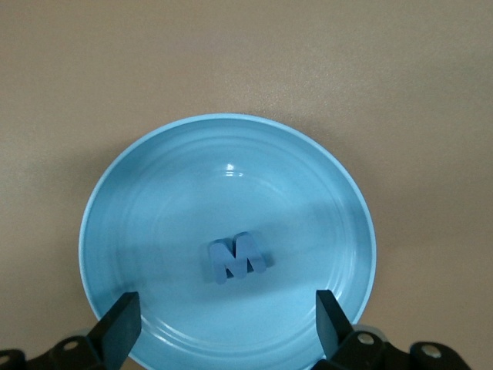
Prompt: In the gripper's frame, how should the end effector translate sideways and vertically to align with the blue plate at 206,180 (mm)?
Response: Left by 18 millimetres and up by 58 millimetres

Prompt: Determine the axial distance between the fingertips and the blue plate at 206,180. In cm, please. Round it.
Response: Around 5 centimetres

